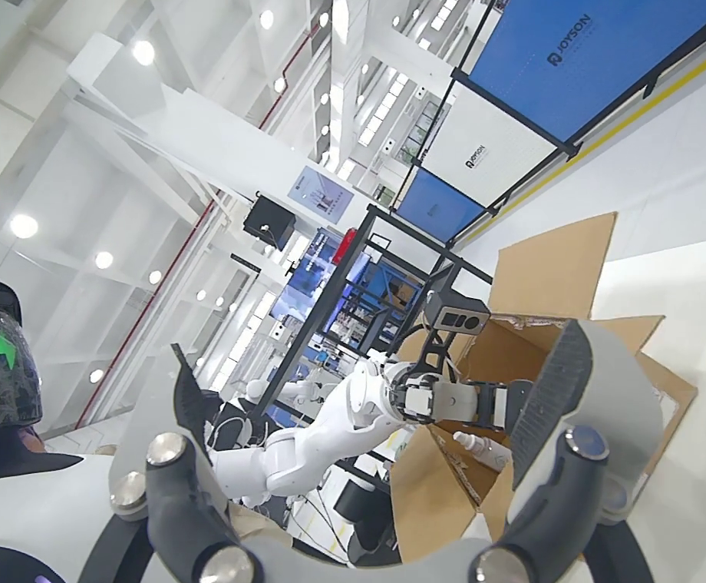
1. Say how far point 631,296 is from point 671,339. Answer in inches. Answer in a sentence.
Going straight from point 631,296 to point 671,339 covers 5.0 in.
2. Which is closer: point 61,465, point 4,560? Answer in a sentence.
In this photo, of point 61,465 and point 4,560, the one closer to the camera is point 4,560.
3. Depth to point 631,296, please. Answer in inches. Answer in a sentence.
From the viewpoint of this photo, point 631,296 is 21.7 in away.
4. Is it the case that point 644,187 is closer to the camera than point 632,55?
Yes
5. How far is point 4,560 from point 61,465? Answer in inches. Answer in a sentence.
From point 4,560 to point 61,465 it is 5.0 in.
